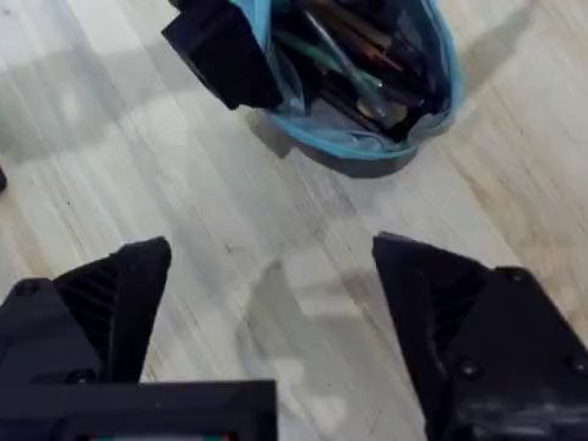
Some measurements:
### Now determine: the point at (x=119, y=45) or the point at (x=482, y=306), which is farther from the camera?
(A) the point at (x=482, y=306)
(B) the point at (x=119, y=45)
(B) the point at (x=119, y=45)

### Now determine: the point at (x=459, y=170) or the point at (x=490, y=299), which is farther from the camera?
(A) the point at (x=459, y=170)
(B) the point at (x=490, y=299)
(A) the point at (x=459, y=170)

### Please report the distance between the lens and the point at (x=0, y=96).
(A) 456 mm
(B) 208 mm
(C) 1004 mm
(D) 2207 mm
(A) 456 mm

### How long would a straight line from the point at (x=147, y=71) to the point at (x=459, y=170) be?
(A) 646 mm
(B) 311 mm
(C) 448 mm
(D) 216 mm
(B) 311 mm

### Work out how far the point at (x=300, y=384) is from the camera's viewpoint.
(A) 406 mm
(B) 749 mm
(A) 406 mm

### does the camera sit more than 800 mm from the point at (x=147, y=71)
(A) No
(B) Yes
(A) No

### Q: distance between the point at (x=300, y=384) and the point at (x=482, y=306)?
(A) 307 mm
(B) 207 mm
(A) 307 mm

